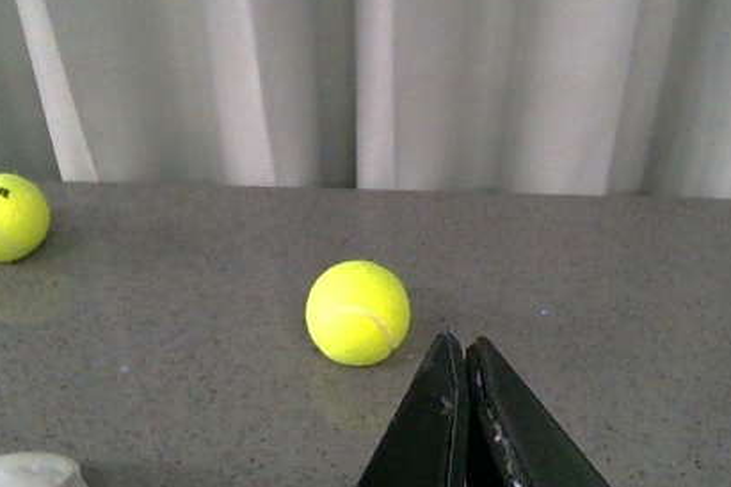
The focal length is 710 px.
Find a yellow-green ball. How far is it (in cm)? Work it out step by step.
Pixel: (358, 311)
Edge pixels: (358, 260), (358, 365)
Apparent size = 365 − 260 = 105 px
Real size ≈ 6.6 cm
Distance from the camera = focal length × real size ÷ apparent size = 710 × 6.6 ÷ 105 = 44.6 cm
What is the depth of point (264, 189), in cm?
66.7
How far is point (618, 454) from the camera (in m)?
0.413
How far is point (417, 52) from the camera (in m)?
0.592
